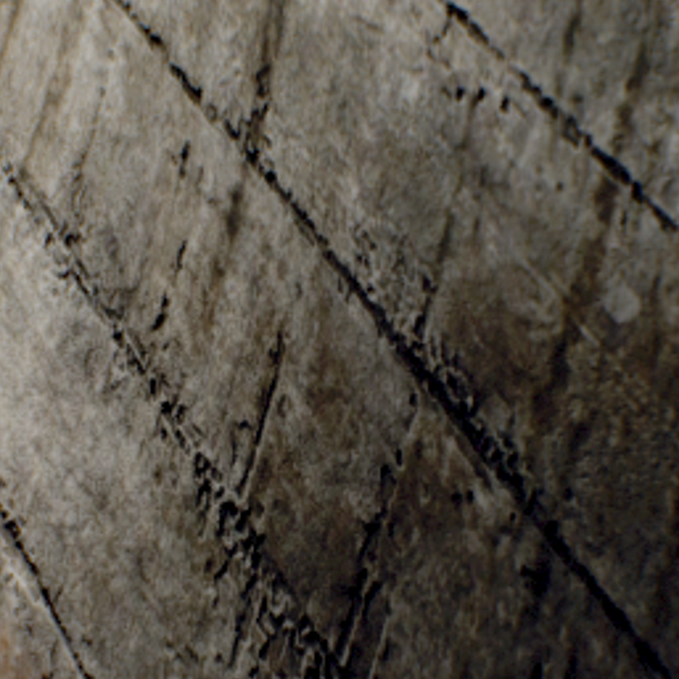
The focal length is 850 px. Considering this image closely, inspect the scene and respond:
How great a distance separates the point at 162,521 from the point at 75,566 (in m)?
0.14

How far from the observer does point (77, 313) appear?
3.58 ft

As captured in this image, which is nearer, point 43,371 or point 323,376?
point 323,376

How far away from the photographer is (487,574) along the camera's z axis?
0.84 m

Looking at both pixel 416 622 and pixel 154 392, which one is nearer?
pixel 416 622

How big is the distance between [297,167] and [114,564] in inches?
20.5

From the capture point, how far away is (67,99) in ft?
3.83

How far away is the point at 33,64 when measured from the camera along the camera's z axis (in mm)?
1204

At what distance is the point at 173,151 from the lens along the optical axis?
42.6 inches

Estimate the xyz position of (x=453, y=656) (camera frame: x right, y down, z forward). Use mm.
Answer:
(112, 322, 838)

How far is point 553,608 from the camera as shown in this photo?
81 centimetres

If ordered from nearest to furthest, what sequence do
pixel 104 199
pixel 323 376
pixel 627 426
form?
pixel 627 426 < pixel 323 376 < pixel 104 199

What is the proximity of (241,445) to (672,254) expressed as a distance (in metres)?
0.49

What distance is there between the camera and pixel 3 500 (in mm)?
1067

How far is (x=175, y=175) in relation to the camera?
1074mm

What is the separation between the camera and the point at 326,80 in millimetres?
986

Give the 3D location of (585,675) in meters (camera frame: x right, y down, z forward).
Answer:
(0.23, 0.32, 0.79)

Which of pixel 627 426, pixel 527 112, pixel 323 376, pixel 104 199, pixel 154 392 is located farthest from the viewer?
pixel 104 199

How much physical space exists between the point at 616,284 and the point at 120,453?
60 centimetres

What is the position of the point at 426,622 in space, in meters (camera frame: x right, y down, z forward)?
(0.09, 0.29, 0.85)

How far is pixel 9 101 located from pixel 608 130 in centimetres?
83

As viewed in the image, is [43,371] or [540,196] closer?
[540,196]

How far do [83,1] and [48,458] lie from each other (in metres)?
0.63
